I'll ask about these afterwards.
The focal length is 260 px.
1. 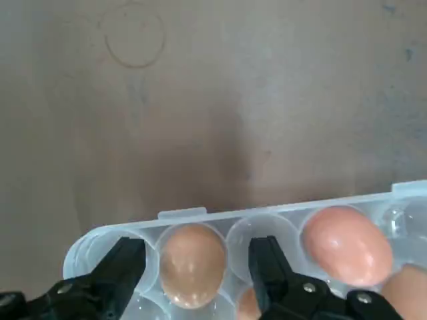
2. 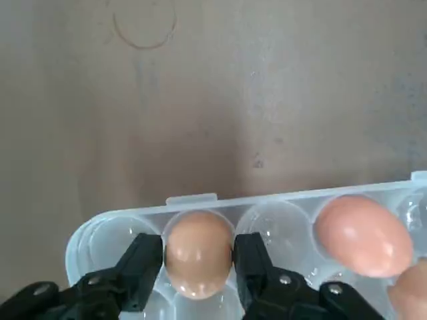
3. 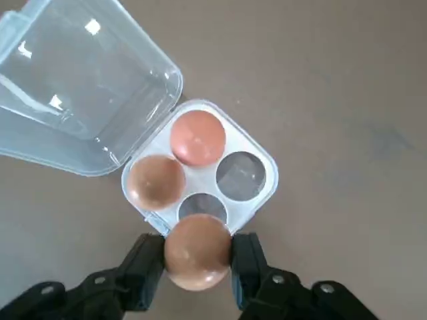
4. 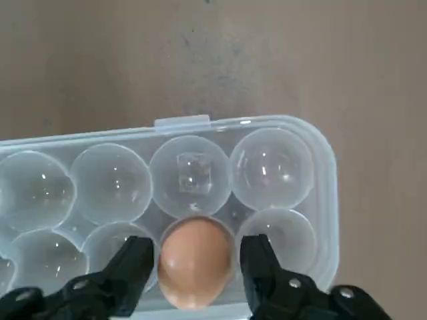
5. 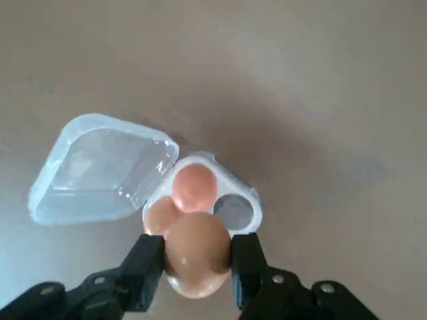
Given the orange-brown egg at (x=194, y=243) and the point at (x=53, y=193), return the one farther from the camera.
point at (x=53, y=193)
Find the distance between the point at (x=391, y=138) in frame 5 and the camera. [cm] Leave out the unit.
24.4
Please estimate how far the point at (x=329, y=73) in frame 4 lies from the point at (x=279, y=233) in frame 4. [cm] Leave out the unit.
11.0
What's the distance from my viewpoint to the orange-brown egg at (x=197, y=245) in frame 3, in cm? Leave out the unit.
12.4
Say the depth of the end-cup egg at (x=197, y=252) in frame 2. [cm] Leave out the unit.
12.6
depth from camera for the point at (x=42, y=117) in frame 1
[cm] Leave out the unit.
18.9
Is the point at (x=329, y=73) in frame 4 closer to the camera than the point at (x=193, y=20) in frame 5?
yep
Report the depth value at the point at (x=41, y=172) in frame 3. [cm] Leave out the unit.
23.9
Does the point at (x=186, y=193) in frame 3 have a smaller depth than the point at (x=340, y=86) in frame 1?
nope
